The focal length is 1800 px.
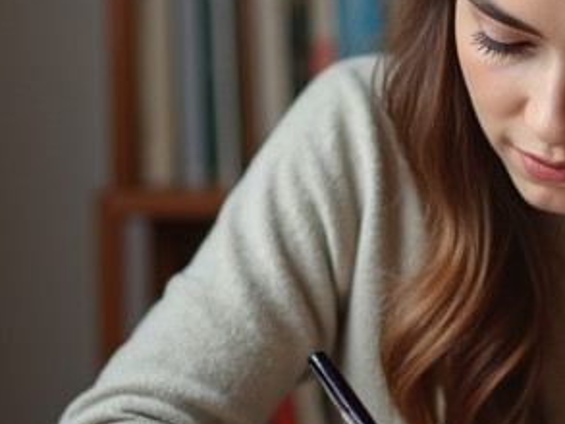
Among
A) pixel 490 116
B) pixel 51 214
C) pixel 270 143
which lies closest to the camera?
pixel 490 116

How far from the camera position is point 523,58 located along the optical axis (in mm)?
1234

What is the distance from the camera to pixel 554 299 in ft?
4.69

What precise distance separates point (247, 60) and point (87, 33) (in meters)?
0.25

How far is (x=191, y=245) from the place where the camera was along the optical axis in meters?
2.48

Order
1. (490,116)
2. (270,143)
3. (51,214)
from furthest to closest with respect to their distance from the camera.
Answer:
(51,214)
(270,143)
(490,116)

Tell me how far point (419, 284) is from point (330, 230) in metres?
0.09

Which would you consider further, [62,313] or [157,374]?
[62,313]

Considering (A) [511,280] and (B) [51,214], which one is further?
(B) [51,214]

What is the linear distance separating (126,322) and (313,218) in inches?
39.0

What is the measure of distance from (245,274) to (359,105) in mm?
183

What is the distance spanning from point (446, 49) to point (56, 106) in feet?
3.66

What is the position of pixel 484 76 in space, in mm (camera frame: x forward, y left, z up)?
(1265, -142, 96)

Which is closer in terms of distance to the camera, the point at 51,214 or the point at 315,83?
the point at 315,83

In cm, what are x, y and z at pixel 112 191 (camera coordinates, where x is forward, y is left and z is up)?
(221, 20, 2)

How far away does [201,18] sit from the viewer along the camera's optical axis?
88.9 inches

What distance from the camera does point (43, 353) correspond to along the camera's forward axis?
2.43 metres

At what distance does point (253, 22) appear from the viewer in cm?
228

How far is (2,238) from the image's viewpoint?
2.42 meters

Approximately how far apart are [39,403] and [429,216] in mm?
1138

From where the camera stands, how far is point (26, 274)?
7.95ft

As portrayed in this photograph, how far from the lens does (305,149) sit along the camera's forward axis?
4.81 feet

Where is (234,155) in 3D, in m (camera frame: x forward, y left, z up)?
(2.26, 0.06, 0.07)
